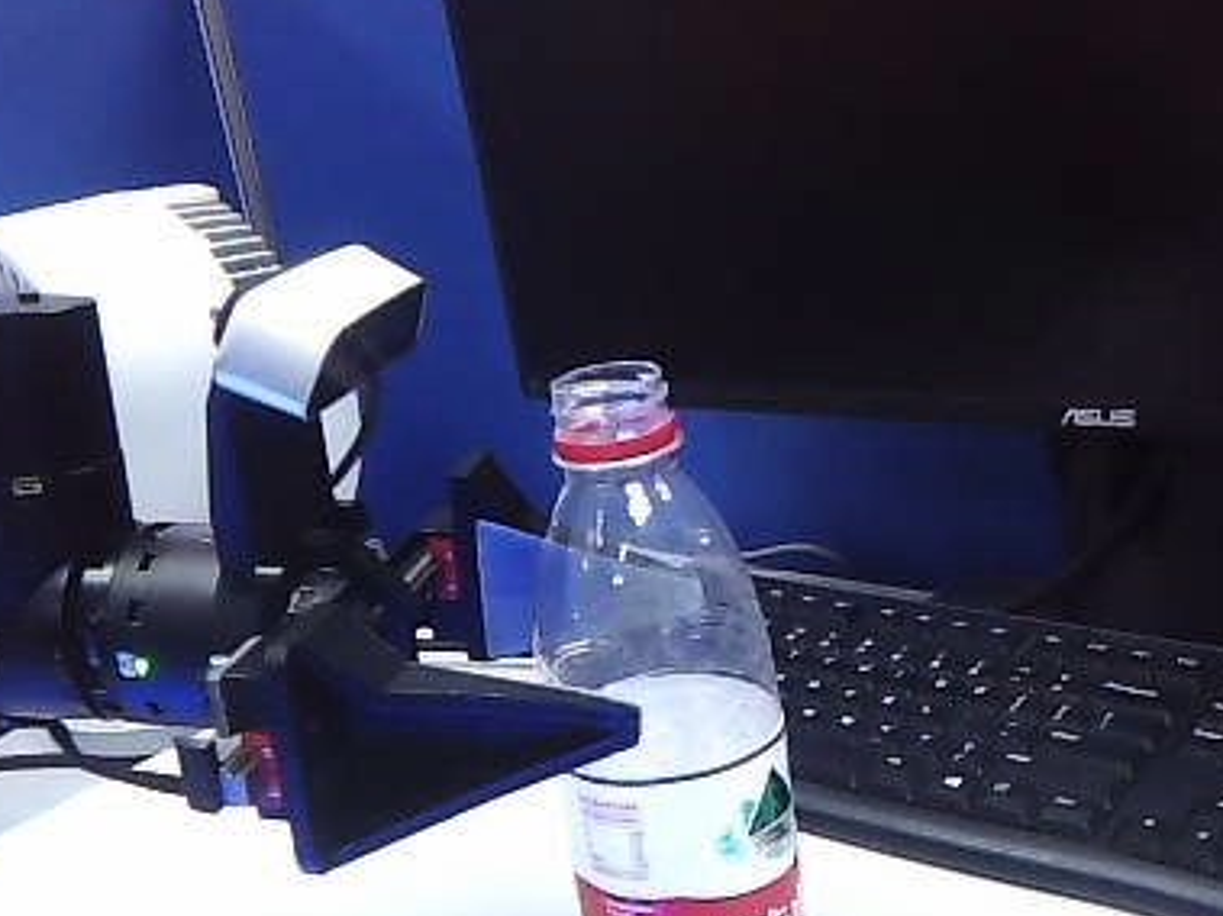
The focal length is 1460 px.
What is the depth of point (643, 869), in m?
0.383
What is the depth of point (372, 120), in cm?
94.0
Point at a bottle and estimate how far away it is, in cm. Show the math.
Position in the image: (682, 843)
Endpoints: (599, 761), (787, 730)
Size in the image = sqrt((787 - 599)^2 + (761 - 730)^2) = 191 px
True size ≈ 5.1 cm
Depth = focal length * true size / size in the image = 1460 * 5.1 / 191 = 39.0 cm
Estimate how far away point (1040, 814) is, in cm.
53.8
